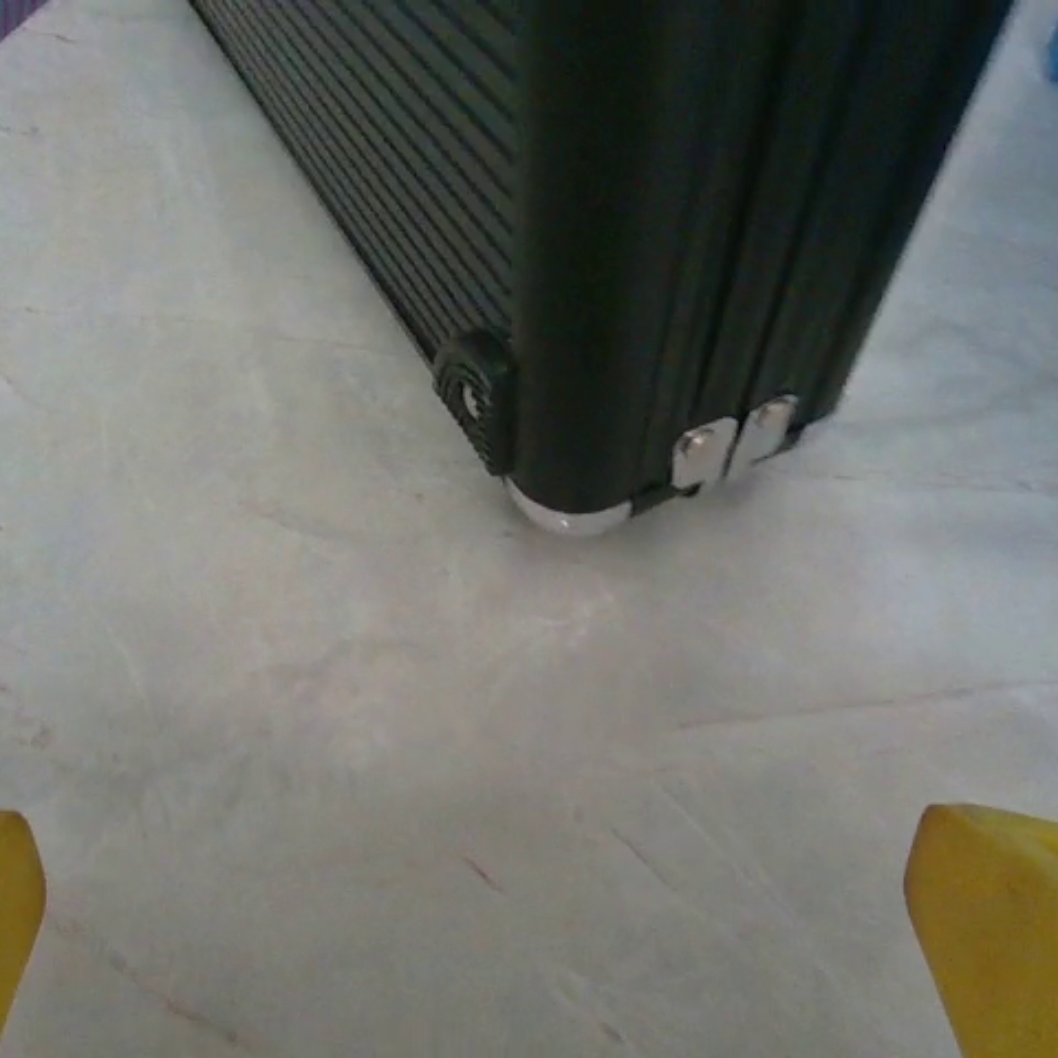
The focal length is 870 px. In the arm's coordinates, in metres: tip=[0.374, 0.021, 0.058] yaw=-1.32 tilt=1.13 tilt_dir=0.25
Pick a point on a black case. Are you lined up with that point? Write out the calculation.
Black case: at (653, 199)
Where the gripper would land if lowered straight down: (471, 950)
Error right in the image ≈ 0.022 m
Error up in the image ≈ 0.061 m
Image right, in the arm's axes = (cos(yaw), sin(yaw)) = (cos(-1.32), sin(-1.32)) = (0.248, -0.969)
Image up, in the arm's axes = (-sin(yaw), cos(yaw)) = (0.969, 0.248)
Move = error right × image right + error up × image up = 0.022 × (0.248, -0.969) + 0.061 × (0.969, 0.248) = (0.065, -0.006) m
New position = tip + move = (0.374, 0.021) + (0.065, -0.006) = (0.439, 0.015) m
Distance to move = √(0.065² + (-0.006)²) = 0.065 m
Lined up (within 0.02 m)? 0.065 ≥ 0.02, so no
